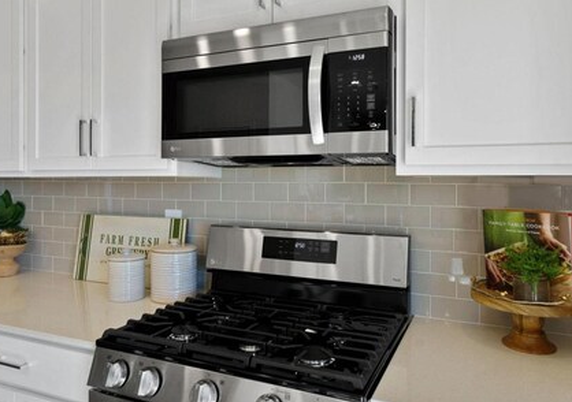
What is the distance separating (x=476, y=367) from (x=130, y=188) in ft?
5.38

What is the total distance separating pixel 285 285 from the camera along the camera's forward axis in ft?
5.59

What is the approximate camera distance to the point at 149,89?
5.28ft

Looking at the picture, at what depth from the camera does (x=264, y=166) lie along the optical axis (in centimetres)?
180

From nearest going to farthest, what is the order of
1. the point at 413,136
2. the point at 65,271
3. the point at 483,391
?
1. the point at 483,391
2. the point at 413,136
3. the point at 65,271

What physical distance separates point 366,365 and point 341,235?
0.62m

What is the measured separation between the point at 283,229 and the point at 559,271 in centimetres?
93

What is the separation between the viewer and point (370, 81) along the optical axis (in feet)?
4.14

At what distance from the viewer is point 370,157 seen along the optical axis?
1.36 m

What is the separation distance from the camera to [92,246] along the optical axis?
214 cm

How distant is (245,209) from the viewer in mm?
1860

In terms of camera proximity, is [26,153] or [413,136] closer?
[413,136]

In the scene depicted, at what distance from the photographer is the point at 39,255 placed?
2.35m

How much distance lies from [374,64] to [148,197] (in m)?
1.26

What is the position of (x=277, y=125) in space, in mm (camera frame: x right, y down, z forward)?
(-27, -234, 1390)

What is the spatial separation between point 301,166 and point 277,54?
48cm

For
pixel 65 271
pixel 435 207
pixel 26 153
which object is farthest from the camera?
pixel 65 271

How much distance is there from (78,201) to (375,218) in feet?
4.90

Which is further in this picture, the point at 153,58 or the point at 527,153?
the point at 153,58

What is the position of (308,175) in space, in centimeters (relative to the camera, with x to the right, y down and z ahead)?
(9, -10, 174)

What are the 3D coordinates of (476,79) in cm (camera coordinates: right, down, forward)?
(51, -32, 120)

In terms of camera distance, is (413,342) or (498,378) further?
(413,342)

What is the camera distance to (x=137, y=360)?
3.98 ft
